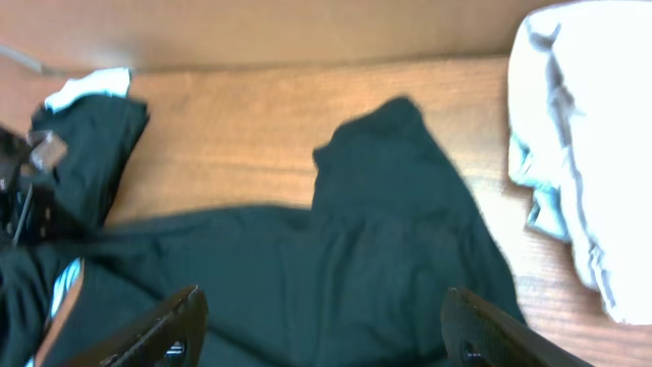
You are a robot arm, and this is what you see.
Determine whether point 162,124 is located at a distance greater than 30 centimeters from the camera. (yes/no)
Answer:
yes
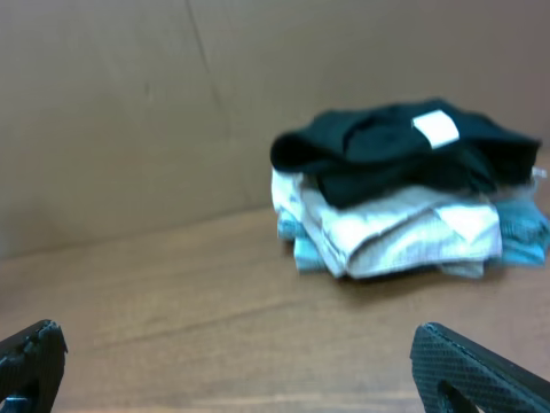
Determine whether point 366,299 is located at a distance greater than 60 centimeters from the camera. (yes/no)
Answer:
no
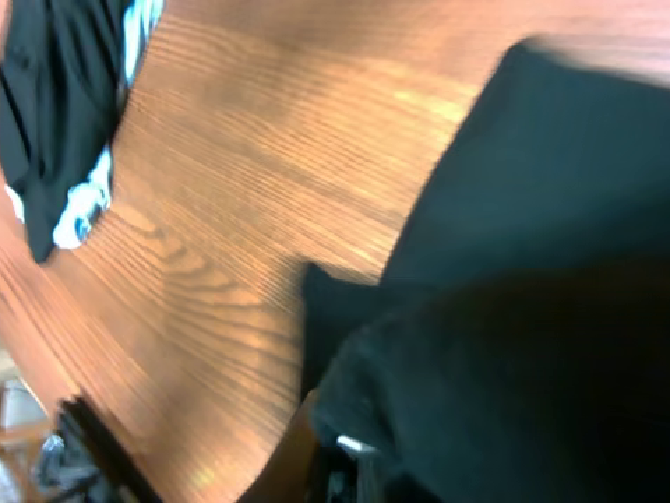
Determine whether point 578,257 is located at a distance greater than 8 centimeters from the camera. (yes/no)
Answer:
yes
